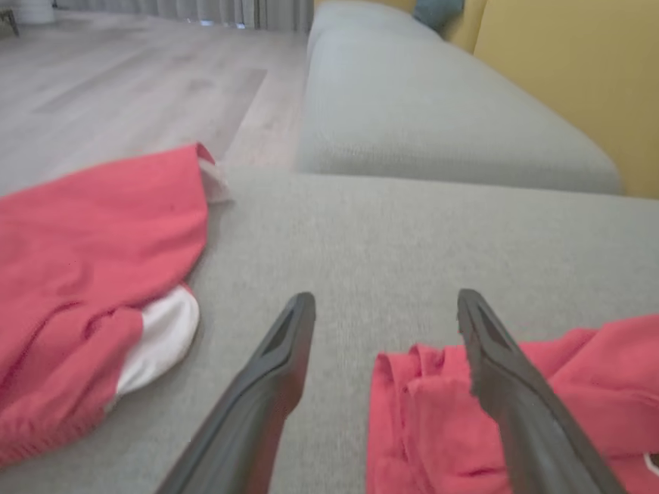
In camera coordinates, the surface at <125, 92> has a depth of 1.695m.
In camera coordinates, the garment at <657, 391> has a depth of 0.147m.
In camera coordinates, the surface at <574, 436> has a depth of 0.055m.
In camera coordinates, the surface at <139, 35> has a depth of 2.651m.
